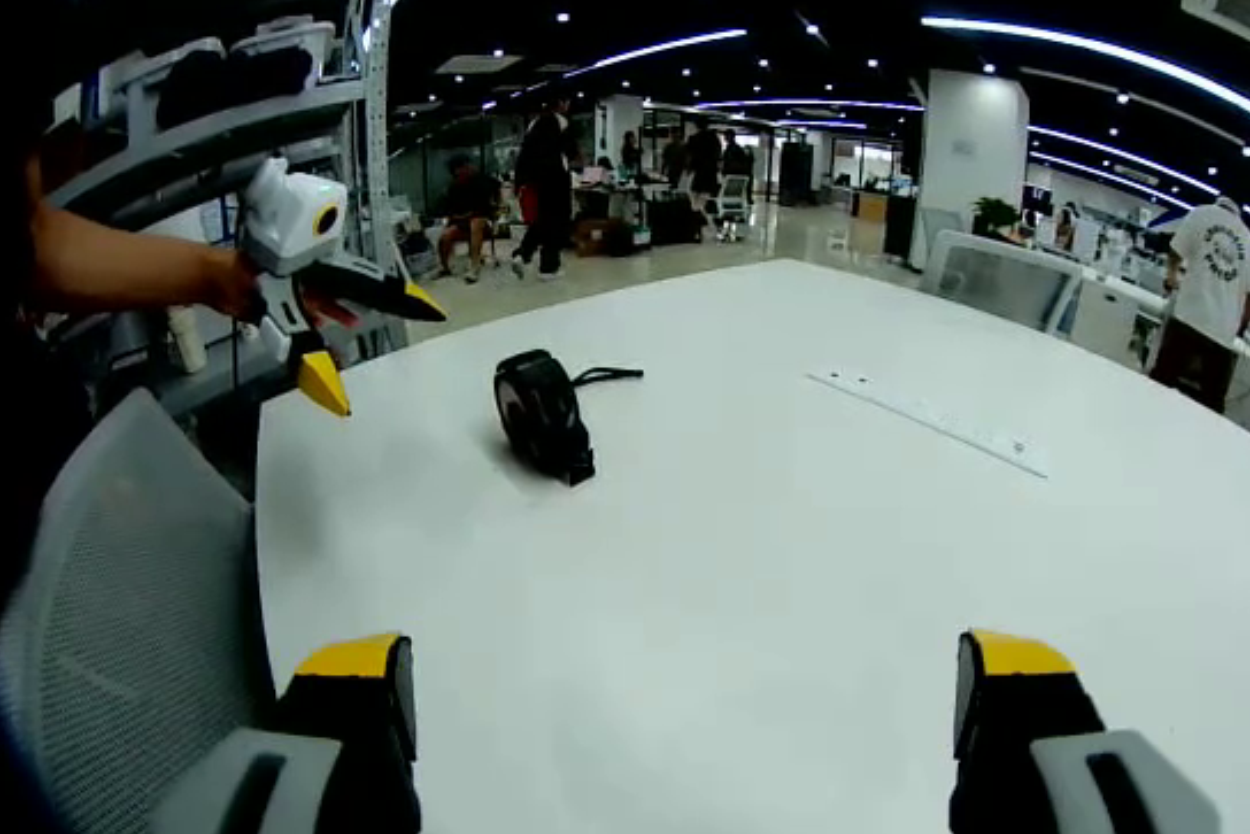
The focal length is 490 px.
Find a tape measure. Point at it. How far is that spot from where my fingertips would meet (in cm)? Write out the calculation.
Where the fingertips would meet: at (701, 632), depth ~ 12.5 cm
Tape measure: at (545, 412), depth ~ 35.5 cm
Forward = object depth - fingertip depth = 35.5 - 12.5 = 23.0 cm
Right of the fingertips ~ -11.0 cm
Down from the fingertips ~ -6.0 cm
Total distance = sqrt(forward**2 + right**2 + down**2) = sqrt(23.0**2 + (-11.0)**2 + (-6.0)**2) = 26.2 cm
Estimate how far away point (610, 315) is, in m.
0.727
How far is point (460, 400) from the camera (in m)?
0.481
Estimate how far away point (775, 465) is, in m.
0.400
